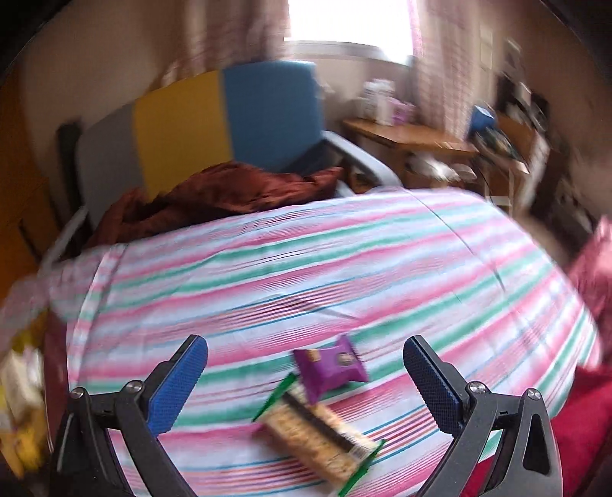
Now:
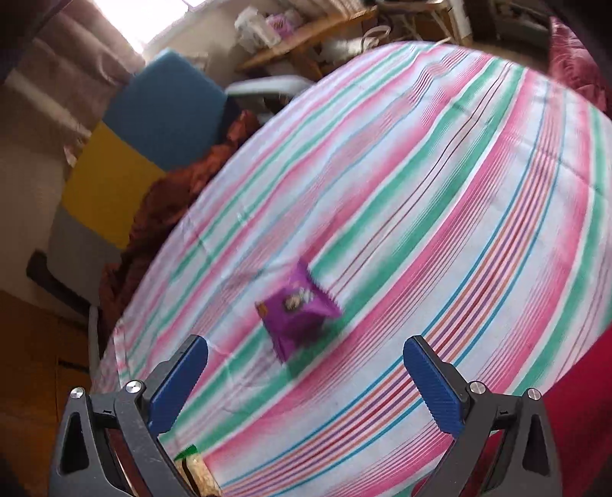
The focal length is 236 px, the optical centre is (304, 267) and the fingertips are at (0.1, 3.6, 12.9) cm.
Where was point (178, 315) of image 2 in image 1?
[207, 292]
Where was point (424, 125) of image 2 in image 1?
[472, 275]
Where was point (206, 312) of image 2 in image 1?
[245, 308]
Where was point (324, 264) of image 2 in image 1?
[375, 332]
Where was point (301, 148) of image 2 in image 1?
[386, 238]
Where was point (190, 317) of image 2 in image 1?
[223, 302]
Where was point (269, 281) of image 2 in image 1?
[325, 320]
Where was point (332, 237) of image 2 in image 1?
[388, 317]
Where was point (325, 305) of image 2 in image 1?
[363, 363]
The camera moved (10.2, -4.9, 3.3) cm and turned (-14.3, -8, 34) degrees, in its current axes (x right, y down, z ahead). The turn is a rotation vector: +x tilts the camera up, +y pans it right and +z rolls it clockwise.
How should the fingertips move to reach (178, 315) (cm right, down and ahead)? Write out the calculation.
Same point in image 1: (207, 292)
Lens distortion: too large to triangulate
Estimated depth ~ 28.3 cm
Right of the camera ~ -17.2 cm
Down from the camera ~ 6.5 cm
Offset = (right, down, depth) - fingertips = (-17.2, 6.5, 28.3) - (0.1, 3.6, 12.9) = (-17.3, 2.9, 15.4) cm
Is that point where the fingertips would close? no
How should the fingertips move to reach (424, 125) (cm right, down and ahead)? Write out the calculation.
Same point in image 1: (472, 275)
Lens distortion: too large to triangulate
Estimated depth ~ 19.3 cm
Right of the camera ~ 12.6 cm
Down from the camera ~ -15.1 cm
Offset = (right, down, depth) - fingertips = (12.6, -15.1, 19.3) - (0.1, 3.6, 12.9) = (12.5, -18.7, 6.4) cm
Is that point where the fingertips would close? no
